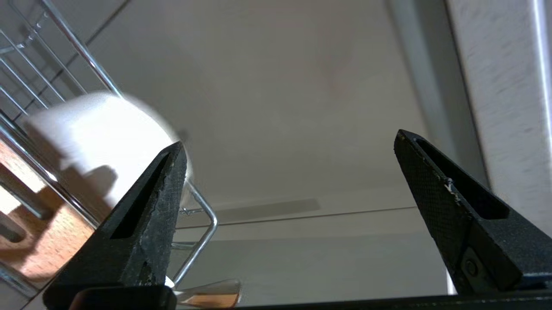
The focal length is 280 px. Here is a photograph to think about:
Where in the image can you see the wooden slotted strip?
(47,232)

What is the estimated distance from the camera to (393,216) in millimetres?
292
